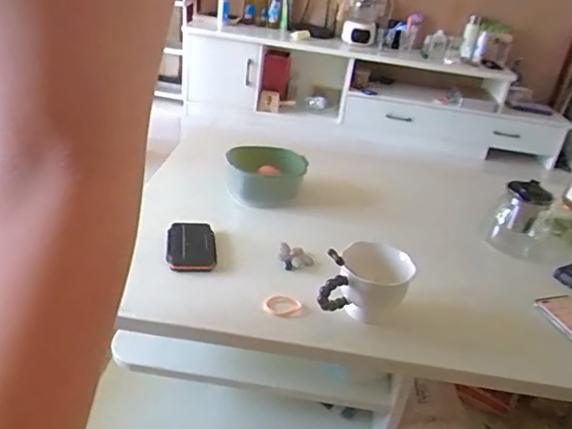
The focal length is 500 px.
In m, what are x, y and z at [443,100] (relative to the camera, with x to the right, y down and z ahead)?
(0.775, -0.559, 2.482)

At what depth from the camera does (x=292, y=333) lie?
0.690 m

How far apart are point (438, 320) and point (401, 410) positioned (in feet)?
0.760

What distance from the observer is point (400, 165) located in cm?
134.9

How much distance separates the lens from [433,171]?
54.42 inches

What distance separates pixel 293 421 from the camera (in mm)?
853

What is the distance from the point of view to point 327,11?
2.604m

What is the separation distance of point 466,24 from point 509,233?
4.933 feet

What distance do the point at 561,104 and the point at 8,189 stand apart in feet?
8.269

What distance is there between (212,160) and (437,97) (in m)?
1.813

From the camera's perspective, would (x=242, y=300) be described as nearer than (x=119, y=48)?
No

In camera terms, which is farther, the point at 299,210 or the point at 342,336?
the point at 299,210

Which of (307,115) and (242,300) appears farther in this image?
(307,115)

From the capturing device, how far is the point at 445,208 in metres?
1.073

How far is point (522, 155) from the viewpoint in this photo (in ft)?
8.072

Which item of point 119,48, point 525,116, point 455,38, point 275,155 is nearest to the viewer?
point 119,48

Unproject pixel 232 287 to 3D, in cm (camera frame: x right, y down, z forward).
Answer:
(-8.0, 10.9, 74.8)

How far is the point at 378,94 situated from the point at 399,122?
0.209 m

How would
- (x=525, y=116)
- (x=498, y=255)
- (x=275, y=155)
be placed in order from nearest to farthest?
1. (x=498, y=255)
2. (x=275, y=155)
3. (x=525, y=116)

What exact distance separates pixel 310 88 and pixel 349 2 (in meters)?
0.451

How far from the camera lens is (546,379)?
2.159 feet

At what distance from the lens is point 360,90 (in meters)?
2.402

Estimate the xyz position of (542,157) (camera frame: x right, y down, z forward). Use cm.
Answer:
(118.6, -26.2, 233.4)
